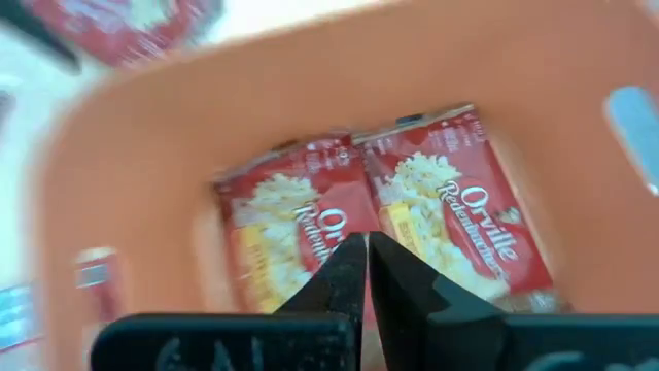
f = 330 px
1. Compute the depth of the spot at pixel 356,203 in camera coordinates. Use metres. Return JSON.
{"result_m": 0.208}
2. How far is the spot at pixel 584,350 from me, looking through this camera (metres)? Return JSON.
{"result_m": 0.035}
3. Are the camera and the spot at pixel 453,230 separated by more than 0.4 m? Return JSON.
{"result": false}
